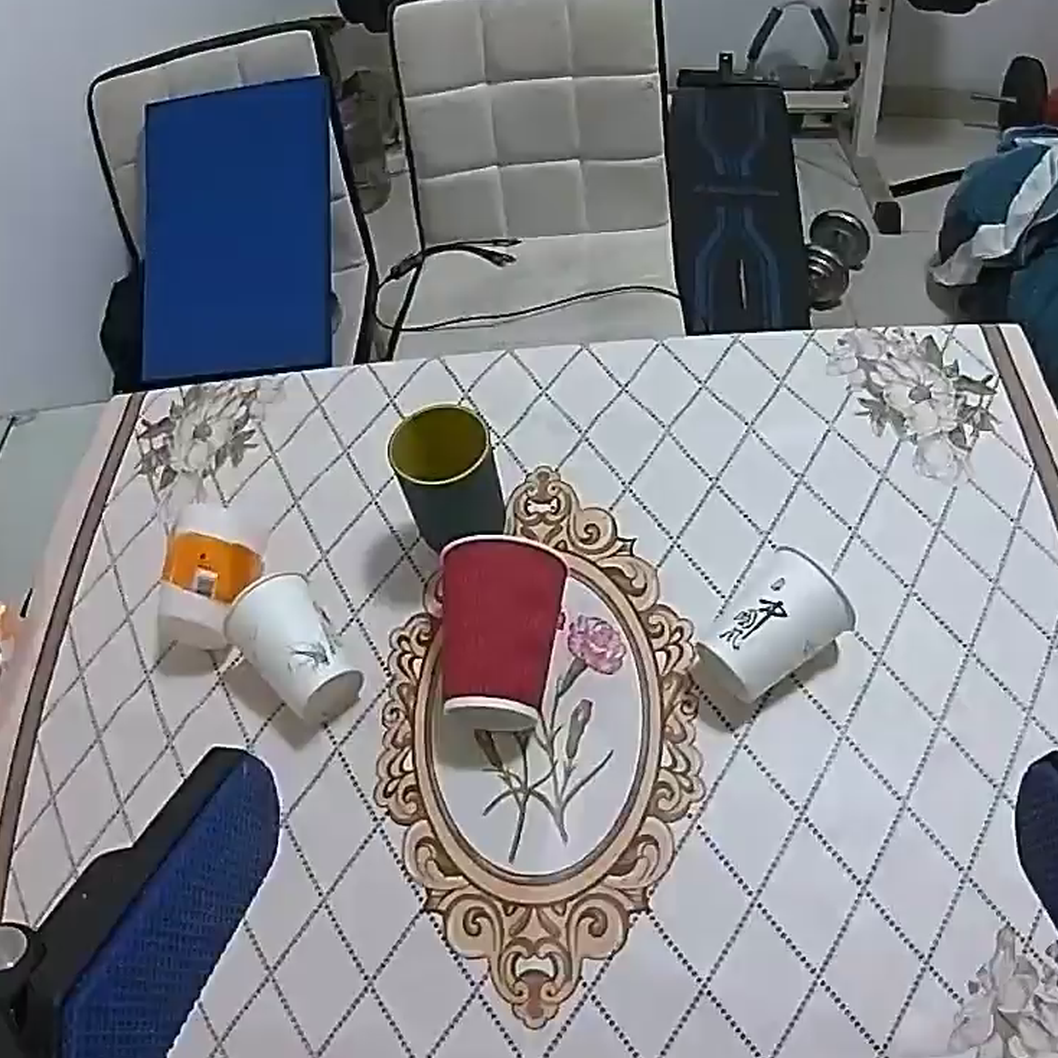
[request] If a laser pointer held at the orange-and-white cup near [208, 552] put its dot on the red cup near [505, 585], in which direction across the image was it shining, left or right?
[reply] right
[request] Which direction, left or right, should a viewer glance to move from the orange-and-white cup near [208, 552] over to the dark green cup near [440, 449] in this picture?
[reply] right
